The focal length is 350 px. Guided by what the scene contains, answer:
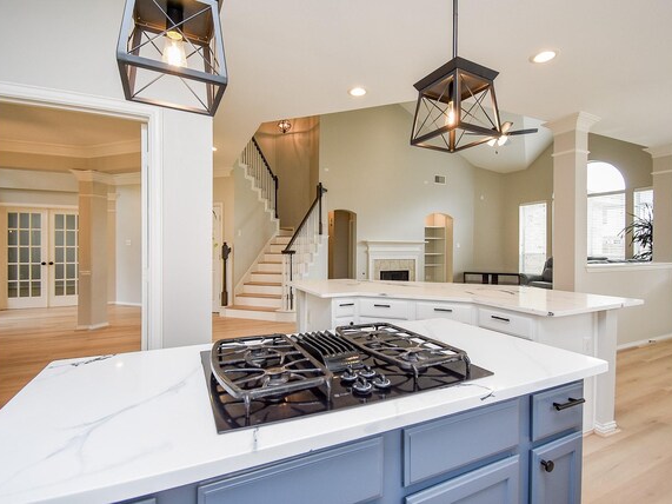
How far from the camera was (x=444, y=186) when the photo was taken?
847cm

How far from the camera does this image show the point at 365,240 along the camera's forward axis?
7.38m

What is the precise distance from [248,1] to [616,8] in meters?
2.14

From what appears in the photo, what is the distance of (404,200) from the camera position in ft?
25.9

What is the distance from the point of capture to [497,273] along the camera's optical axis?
8425 mm

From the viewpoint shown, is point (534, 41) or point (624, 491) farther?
point (534, 41)

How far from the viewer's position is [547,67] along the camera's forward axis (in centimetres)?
276

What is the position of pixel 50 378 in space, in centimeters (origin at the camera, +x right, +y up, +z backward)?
(-82, -36, -98)

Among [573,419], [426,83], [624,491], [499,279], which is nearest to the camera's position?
[573,419]

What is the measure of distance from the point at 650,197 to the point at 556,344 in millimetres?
6324

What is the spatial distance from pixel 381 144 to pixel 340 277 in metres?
3.12

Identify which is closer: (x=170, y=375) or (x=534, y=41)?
(x=170, y=375)

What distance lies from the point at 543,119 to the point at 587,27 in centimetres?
172

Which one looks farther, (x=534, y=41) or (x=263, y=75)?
(x=263, y=75)

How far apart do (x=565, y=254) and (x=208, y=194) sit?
11.8 feet

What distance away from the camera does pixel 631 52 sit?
2569mm

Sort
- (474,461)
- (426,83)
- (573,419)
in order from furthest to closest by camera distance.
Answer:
(426,83) → (573,419) → (474,461)

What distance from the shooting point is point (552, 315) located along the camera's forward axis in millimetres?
2050

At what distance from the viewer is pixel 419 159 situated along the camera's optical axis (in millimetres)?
8099

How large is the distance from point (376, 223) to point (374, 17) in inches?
217

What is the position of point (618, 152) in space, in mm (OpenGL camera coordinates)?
(5465, 1929, -6929)

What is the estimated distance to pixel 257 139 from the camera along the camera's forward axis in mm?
8349

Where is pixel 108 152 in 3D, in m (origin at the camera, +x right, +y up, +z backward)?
(-3.26, 1.43, -4.97)
